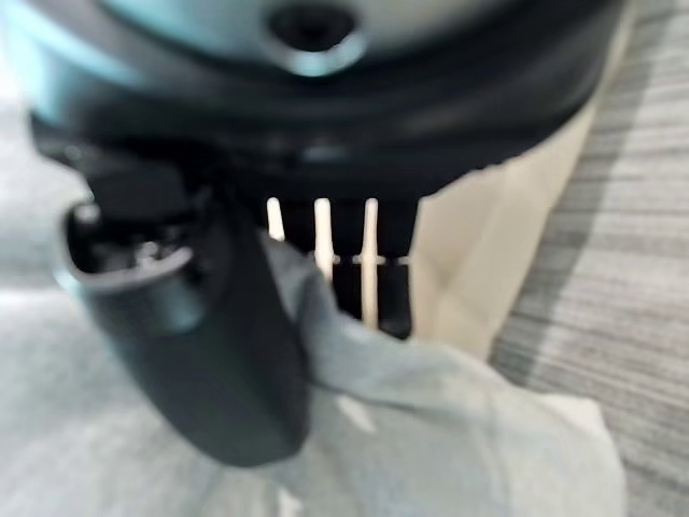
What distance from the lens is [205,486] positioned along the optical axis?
0.075m

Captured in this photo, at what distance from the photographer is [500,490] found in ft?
0.296

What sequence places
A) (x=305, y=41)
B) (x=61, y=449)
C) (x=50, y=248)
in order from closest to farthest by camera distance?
(x=305, y=41) < (x=61, y=449) < (x=50, y=248)

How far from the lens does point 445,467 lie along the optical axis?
89 mm

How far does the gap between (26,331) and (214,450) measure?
5.6 cm

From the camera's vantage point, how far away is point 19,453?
6.9 cm

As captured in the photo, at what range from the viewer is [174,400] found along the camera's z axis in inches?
2.43

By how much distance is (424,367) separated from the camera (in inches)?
3.80

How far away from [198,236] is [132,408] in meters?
0.051

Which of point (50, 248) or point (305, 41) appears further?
point (50, 248)

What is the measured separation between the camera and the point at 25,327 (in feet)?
0.261

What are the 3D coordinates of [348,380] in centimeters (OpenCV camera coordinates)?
(0.1, 3.2, 9.3)

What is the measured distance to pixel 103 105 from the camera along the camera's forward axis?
0.156 feet

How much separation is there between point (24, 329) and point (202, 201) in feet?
0.212

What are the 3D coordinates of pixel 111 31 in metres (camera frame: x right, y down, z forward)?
(-0.029, -0.030, 0.040)

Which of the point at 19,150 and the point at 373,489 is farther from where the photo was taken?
the point at 19,150

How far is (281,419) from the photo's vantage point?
0.232 feet

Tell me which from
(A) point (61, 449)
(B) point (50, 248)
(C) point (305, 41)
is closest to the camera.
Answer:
(C) point (305, 41)

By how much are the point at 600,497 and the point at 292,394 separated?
0.338 feet

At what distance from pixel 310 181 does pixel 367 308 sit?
0.201 feet

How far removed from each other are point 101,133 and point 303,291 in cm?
6.0

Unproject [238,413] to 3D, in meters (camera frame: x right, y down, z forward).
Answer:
(-0.021, 0.029, 0.065)

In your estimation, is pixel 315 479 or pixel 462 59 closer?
pixel 462 59
